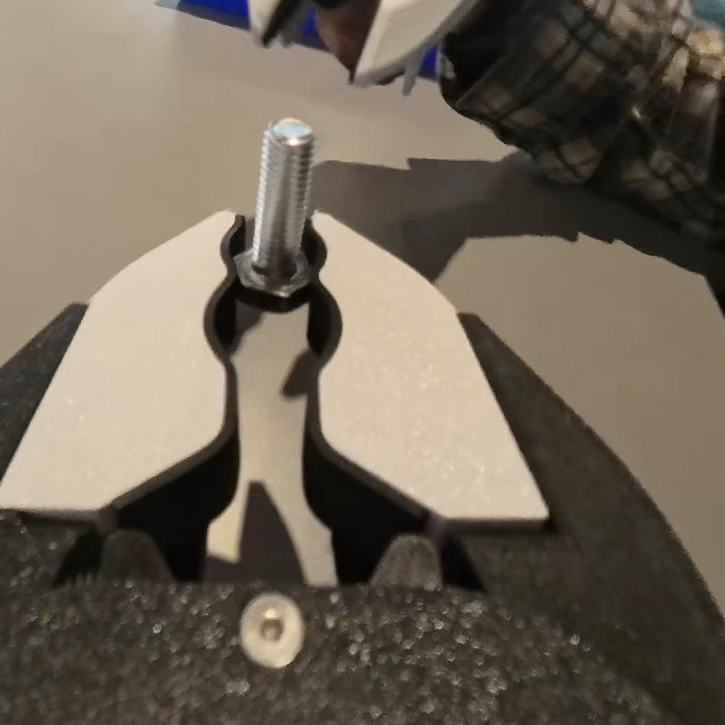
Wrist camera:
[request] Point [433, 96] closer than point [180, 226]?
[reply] no
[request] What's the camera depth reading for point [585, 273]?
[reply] Approximately 13.1 in.
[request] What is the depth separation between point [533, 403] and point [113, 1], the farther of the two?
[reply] My estimate is 11.8 in.
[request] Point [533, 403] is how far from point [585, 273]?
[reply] 10.8 in or so.
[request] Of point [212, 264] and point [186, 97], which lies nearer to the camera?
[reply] Point [212, 264].
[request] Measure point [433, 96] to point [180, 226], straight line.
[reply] Roughly 10.5 in in a straight line.
